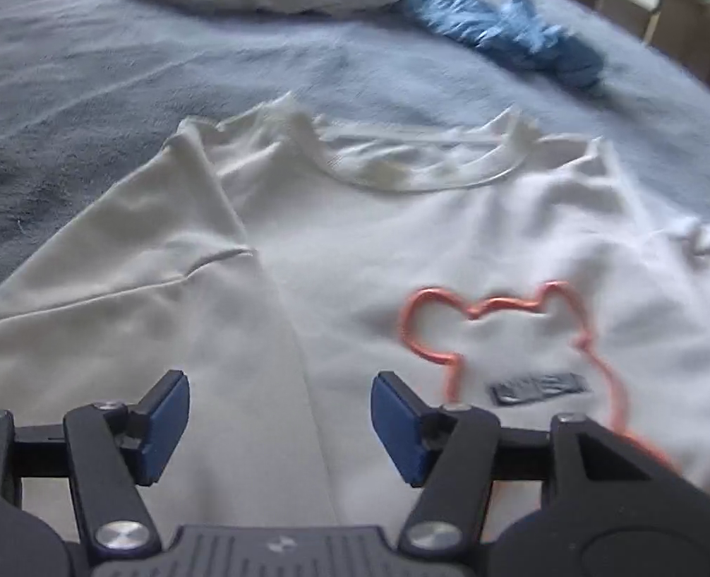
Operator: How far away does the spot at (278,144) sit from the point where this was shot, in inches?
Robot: 11.8 inches.
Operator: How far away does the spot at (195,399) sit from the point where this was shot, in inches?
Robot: 7.1 inches.
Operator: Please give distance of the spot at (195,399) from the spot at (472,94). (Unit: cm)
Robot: 37.7 centimeters.
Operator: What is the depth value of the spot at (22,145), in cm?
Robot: 27.8 centimeters.
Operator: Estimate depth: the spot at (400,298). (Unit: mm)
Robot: 234 millimeters.
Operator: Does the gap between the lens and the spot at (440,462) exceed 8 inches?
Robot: No.
